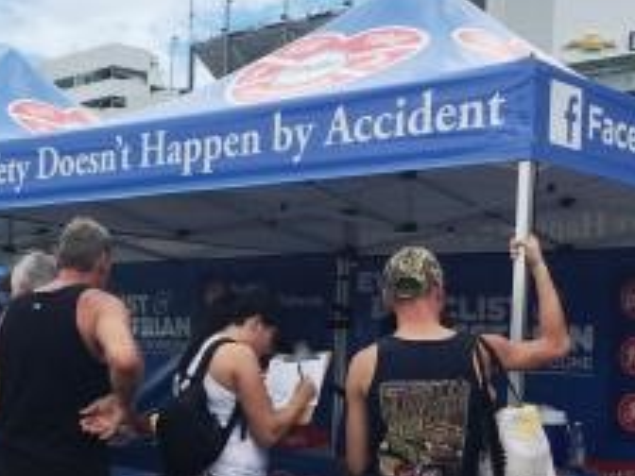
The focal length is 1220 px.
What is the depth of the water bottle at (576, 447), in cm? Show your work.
Endpoints: (577, 421), (576, 468)
Real size ≈ 25.3 cm
Size in the image = √((577 − 576)² + (468 − 421)²) = 47 px
Distance from the camera = focal length × real size / size in the image = 1220 × 25.3 / 47 = 656.7 cm
